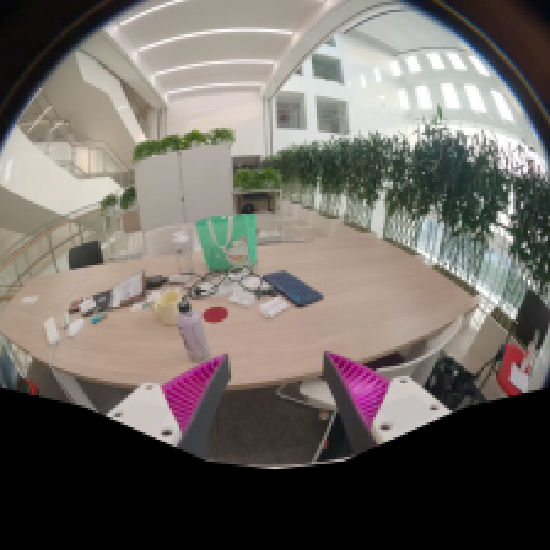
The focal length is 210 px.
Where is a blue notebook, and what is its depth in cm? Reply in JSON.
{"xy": [293, 288], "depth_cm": 85.5}
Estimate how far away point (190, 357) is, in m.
0.511
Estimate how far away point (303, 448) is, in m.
1.017
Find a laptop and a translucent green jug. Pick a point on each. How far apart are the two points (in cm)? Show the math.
Laptop: pixel (109, 298), depth ≈ 76.9 cm
Translucent green jug: pixel (227, 241), depth ≈ 97.5 cm
Difference in the image plane ≈ 61.3 cm
Depth difference = 97.5 − 76.9 = 20.6 cm
Distance = √(difference in the image plane² + depth difference²) = √(61.3² + 20.6²) = 64.7 cm
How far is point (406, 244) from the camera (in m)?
2.307
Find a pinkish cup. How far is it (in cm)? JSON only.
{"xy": [192, 337], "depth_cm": 47.7}
